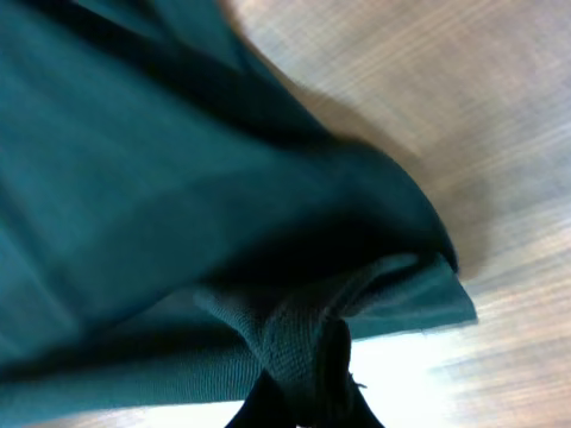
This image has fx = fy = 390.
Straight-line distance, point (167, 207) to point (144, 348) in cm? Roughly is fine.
8 cm
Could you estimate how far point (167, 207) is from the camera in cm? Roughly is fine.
17 cm
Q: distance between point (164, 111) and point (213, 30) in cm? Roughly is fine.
3 cm
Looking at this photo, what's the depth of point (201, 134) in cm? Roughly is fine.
15 cm
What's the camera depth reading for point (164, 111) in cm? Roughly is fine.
15 cm
